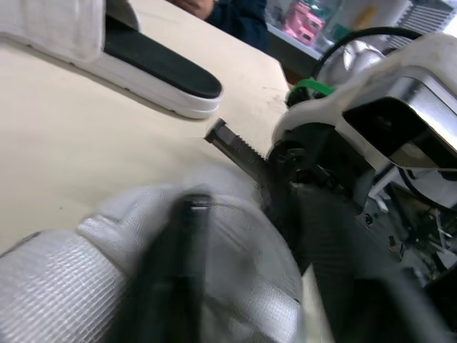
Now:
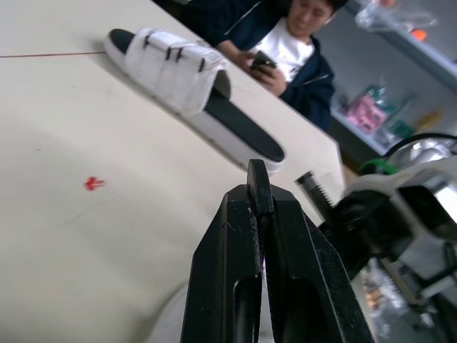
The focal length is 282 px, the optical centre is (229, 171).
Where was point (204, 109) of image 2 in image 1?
[104, 50]
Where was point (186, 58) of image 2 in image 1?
out of view
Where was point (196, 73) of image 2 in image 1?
[76, 0]
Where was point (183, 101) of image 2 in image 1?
[72, 44]
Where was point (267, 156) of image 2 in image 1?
[199, 94]
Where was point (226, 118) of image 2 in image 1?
[137, 57]
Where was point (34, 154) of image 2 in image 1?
out of view
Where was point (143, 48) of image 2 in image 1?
out of view
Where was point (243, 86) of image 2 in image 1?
[160, 13]
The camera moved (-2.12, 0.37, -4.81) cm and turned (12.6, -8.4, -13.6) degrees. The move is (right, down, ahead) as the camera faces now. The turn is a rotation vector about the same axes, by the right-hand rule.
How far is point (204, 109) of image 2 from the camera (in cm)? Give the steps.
In image 1: (104, 50)
Lens distortion: small
Corrected for the turn = (104, 50) rotated by (-12.6, 8.4, 13.6) degrees = (178, 103)
Parallax in x = 178 − 204 = -26 px
Pixels from centre = 178 − 229 = -51 px
Depth = (focal length × move right − pixels from centre × move ahead) ÷ parallax = (282 × (-2.12) − (-51) × (-4.81)) ÷ (-26) = (-597.84 − 245.31) ÷ (-26) = -843.15 ÷ (-26) = 32.4 cm
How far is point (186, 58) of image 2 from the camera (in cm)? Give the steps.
In image 1: out of view, so can't triangulate
Depth by eye ≈ 30.1 cm
